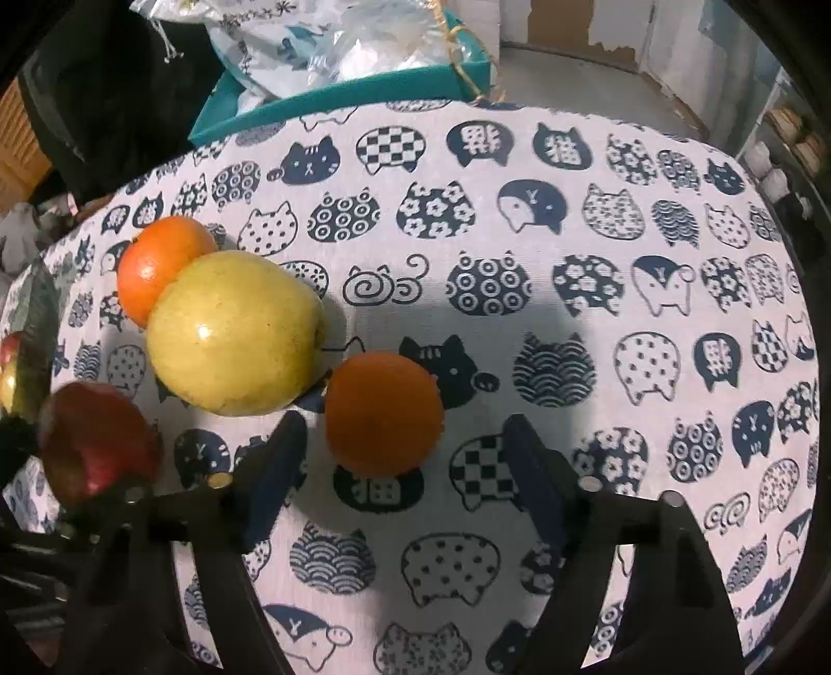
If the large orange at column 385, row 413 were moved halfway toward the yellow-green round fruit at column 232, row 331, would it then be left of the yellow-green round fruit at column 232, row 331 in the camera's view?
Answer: no
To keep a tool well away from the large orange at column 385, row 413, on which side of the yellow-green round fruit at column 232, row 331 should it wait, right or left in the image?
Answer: left
